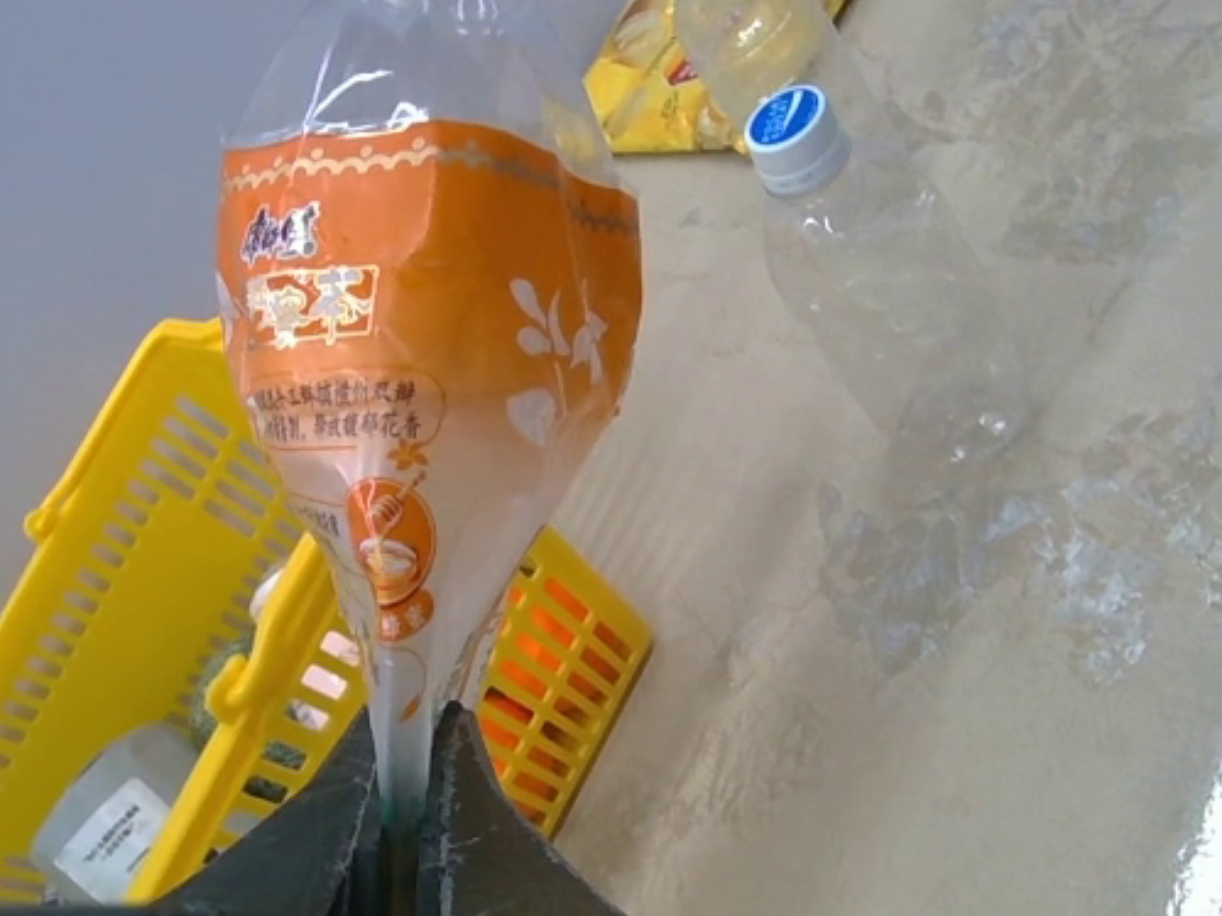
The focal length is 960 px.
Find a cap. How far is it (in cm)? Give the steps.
Location: (802, 148)
Endpoints: (771, 96), (819, 187)
Size in the image = sqrt((819 - 771)^2 + (187 - 96)^2) = 103 px
Real size ≈ 3.6 cm
Depth = focal length * real size / size in the image = 960 * 3.6 / 103 = 33.6 cm
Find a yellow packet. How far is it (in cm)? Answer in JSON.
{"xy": [655, 108], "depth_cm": 71.8}
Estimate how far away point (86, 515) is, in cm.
59.6
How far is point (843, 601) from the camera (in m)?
0.47
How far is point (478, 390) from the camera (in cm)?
9.2
